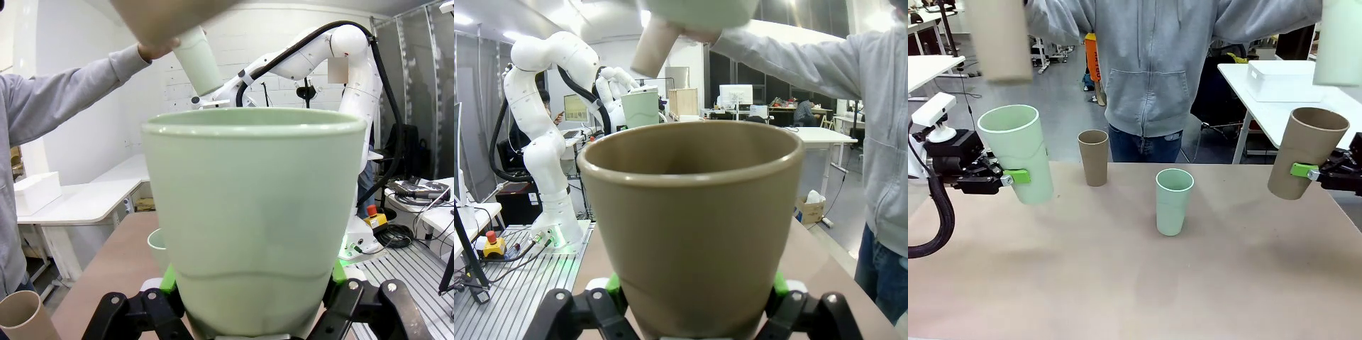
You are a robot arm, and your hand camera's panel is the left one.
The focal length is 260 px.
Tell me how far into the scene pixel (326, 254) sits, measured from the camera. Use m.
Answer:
Around 0.08 m
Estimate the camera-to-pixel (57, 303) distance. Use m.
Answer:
Around 1.58 m
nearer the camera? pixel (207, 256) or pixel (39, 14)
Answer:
Pixel (207, 256)
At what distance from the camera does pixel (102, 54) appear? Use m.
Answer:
Around 2.54 m
